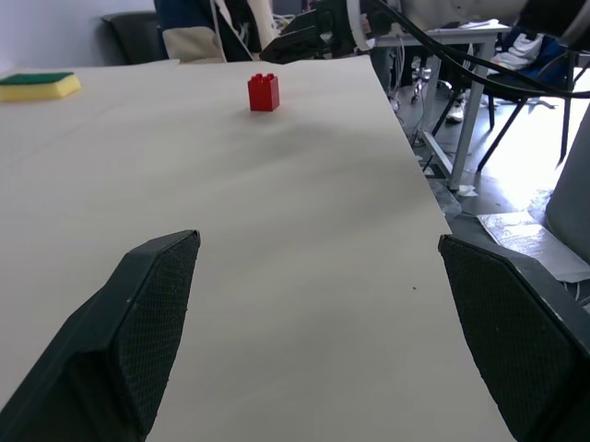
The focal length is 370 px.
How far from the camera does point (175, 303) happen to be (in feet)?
0.267

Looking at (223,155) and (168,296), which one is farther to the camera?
(223,155)

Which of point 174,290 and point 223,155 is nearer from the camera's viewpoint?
point 174,290

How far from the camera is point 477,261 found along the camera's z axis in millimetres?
81

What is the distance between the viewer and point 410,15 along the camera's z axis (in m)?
0.334

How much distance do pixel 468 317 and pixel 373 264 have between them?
0.410ft

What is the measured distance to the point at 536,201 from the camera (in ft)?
4.380

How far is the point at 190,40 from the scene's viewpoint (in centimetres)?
91.4

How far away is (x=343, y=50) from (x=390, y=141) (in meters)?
0.110

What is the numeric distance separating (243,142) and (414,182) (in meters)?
0.188

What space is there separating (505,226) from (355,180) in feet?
3.735

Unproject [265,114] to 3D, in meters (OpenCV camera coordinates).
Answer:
(-0.037, -0.137, 0.462)

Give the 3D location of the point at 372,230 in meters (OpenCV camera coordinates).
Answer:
(0.051, 0.006, 0.241)

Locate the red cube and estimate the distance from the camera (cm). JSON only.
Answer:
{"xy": [265, 92], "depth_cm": 46.1}

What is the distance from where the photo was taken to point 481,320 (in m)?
0.080

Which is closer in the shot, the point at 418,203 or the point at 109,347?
the point at 109,347

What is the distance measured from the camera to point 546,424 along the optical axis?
61 mm

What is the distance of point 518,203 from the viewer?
1.326 metres
